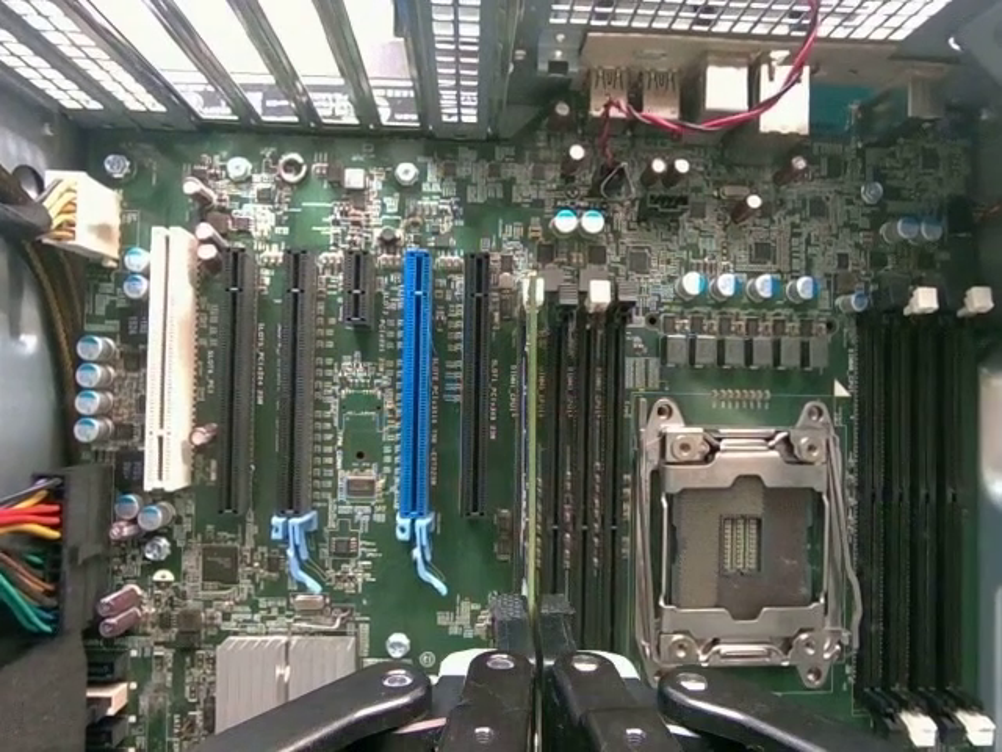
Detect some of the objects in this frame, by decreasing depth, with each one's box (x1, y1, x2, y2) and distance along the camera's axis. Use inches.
blue silver capacitor: [834, 291, 870, 315]; 8.6 in
blue silver capacitor: [880, 216, 921, 244]; 8.6 in
blue silver capacitor: [786, 276, 819, 304]; 8.5 in
blue silver capacitor: [747, 274, 778, 302]; 8.5 in
blue silver capacitor: [709, 273, 739, 302]; 8.5 in
black PCIe slot: [460, 252, 490, 517]; 8.3 in
black RAM slot: [343, 249, 376, 327]; 8.1 in
black PCIe slot: [277, 251, 318, 515]; 8.1 in
blue silver capacitor: [122, 246, 150, 274]; 8.1 in
blue PCIe slot: [396, 249, 446, 595]; 8.1 in
black PCIe slot: [216, 248, 257, 514]; 8.0 in
blue silver capacitor: [122, 274, 150, 301]; 8.0 in
blue silver capacitor: [136, 501, 175, 533]; 8.0 in
blue silver capacitor: [114, 494, 144, 520]; 8.0 in
blue silver capacitor: [75, 334, 117, 362]; 8.0 in
blue silver capacitor: [75, 362, 116, 389]; 7.9 in
blue silver capacitor: [74, 389, 114, 417]; 7.9 in
blue silver capacitor: [74, 417, 114, 443]; 7.9 in
green computer motherboard: [86, 130, 977, 752]; 7.9 in
white PCI slot: [144, 227, 197, 492]; 7.8 in

